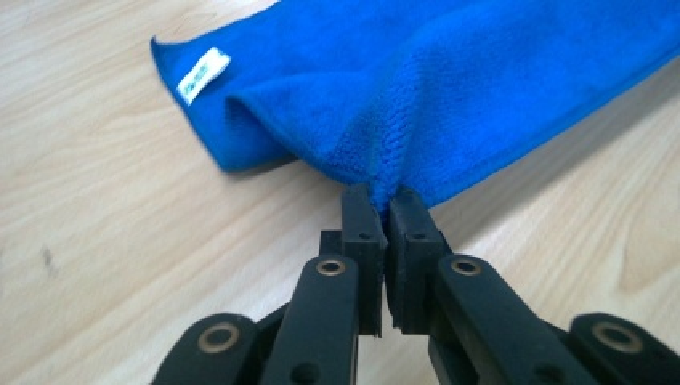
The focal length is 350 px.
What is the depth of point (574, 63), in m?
0.174
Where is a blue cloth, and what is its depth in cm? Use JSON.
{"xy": [409, 92], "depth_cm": 14.7}
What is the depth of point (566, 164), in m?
0.170
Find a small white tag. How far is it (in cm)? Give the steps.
Pixel: (214, 61)
Opposite edges: (182, 95), (222, 53)
Size in the image = √((222 - 182)² + (95 - 53)²) = 58 px
Real size ≈ 3.4 cm
Depth = focal length · real size / size in the image = 350 · 3.4 / 58 = 20.5 cm
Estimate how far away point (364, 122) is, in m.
0.152
